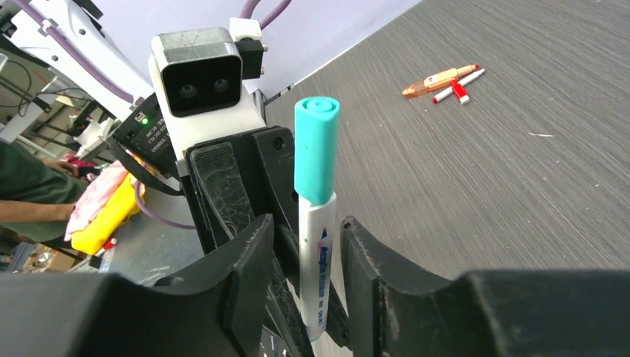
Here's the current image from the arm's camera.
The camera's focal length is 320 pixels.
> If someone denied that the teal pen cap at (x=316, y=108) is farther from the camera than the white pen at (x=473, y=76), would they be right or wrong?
right
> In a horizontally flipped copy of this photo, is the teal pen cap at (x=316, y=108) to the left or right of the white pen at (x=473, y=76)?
right
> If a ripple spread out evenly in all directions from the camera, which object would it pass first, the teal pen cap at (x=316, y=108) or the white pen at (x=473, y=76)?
the teal pen cap
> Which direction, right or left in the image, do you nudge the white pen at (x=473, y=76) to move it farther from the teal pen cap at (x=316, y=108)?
right
